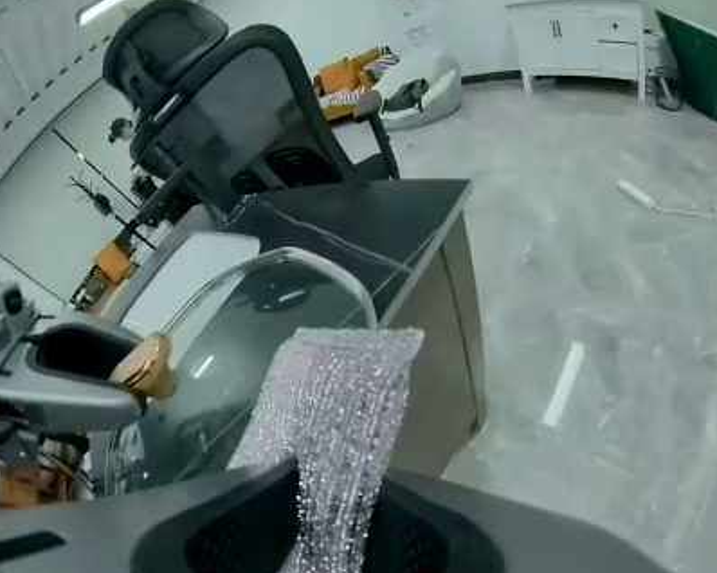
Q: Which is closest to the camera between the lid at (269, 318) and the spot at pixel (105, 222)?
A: the lid at (269, 318)
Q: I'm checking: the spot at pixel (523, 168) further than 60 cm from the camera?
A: yes
